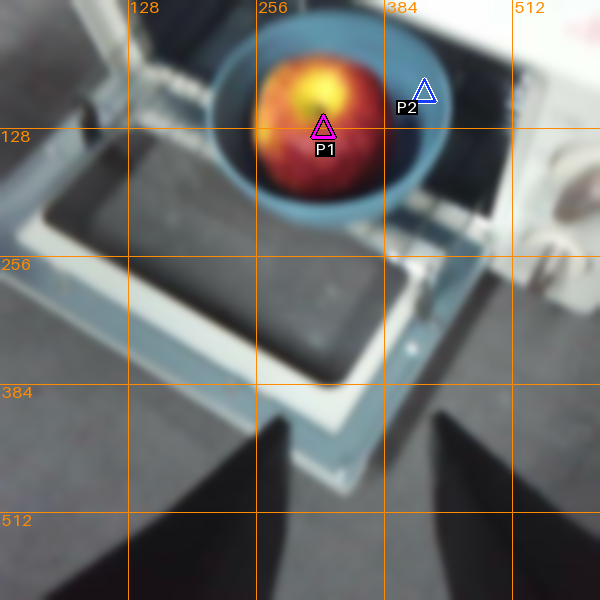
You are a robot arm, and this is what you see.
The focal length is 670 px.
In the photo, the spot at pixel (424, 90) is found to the right of the gripper.
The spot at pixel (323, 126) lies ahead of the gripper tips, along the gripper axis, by 0.23 metres.
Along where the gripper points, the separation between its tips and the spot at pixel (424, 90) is 0.24 metres.
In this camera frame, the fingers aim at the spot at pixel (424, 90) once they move up.
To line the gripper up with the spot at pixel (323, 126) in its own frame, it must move 0.02 metres up.
